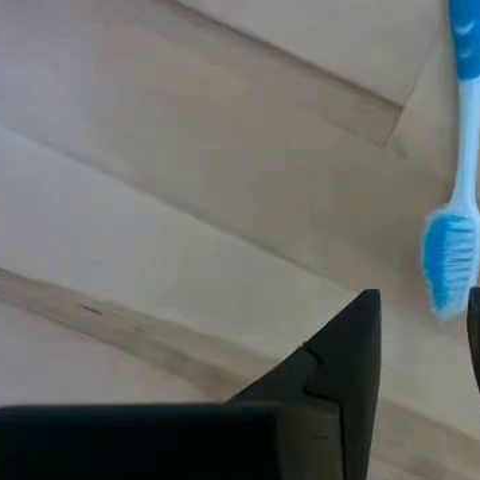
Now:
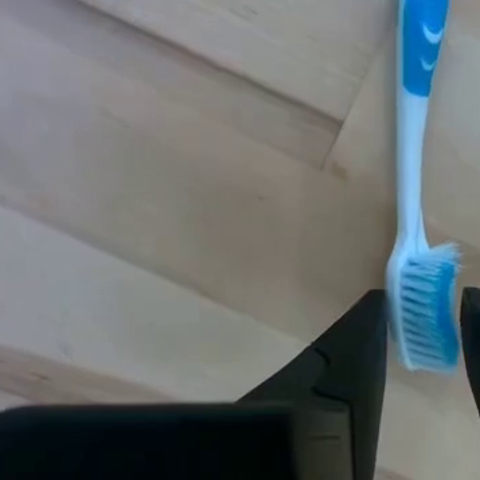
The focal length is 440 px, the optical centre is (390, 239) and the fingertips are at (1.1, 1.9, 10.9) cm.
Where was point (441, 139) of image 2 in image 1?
out of view
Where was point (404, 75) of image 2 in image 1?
[457, 66]
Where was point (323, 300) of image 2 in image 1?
[378, 257]
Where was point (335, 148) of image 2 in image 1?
[396, 130]
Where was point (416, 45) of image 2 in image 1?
[466, 39]
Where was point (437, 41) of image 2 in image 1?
out of view
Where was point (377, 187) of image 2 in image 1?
[435, 164]
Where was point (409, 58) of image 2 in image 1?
[461, 51]
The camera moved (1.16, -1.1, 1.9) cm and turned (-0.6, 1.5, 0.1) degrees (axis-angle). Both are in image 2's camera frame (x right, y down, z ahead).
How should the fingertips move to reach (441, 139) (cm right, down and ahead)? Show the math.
Same point in image 1: out of view, so can't triangulate
Depth: about 10.8 cm
Right of the camera = (x - centre x) * depth / focal length = (441 - 390) * 10.8 / 440 = 1.3 cm
Down from the camera = (y - centre y) * depth / focal length = (139 - 239) * 10.8 / 440 = -2.5 cm
Offset = (right, down, depth) - fingertips = (1.3, -2.5, 10.8) - (1.1, 1.9, 10.9) = (0.2, -4.4, -0.1) cm
Would closing now pinch that exact spot? no
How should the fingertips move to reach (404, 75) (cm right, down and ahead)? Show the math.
Same point in image 1: (457, 66)
Lens distortion: small
Corrected for the turn = (457, 66) rotated by (0.6, -1.5, -0.1) degrees = (445, 61)
Shift in x = 445 - 404 = 41 px
Pixels from centre = 445 - 390 = 55 px
Depth = (focal length * move right - pixels from centre * move ahead) / shift = (440 * 1.16 - 55 * 1.9) / 41 = (510.4 - 104.5) / 41 = 405.9 / 41 = 9.9 cm
Right of the camera = (x - centre x) * depth / focal length = (404 - 390) * 9.9 / 440 = 0.3 cm
Down from the camera = (y - centre y) * depth / focal length = (75 - 239) * 9.9 / 440 = -3.7 cm
Offset = (right, down, depth) - fingertips = (0.3, -3.7, 9.9) - (1.1, 1.9, 10.9) = (-0.8, -5.6, -1.0) cm
Would closing now pinch that exact spot? no
